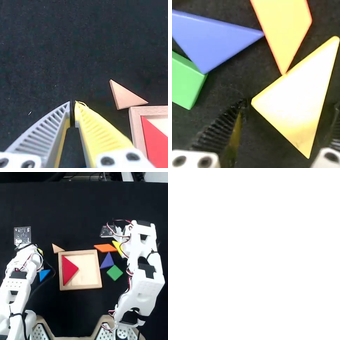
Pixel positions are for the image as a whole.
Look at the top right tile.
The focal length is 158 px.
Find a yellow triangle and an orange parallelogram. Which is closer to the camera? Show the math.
Yellow triangle: pixel (298, 101), depth ≈ 12.2 cm
Orange parallelogram: pixel (282, 24), depth ≈ 9.2 cm
Comparison: 9.2 < 12.2
Closer: orange parallelogram
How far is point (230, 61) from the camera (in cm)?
11.3
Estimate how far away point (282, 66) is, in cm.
10.4
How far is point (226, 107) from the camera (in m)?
0.133
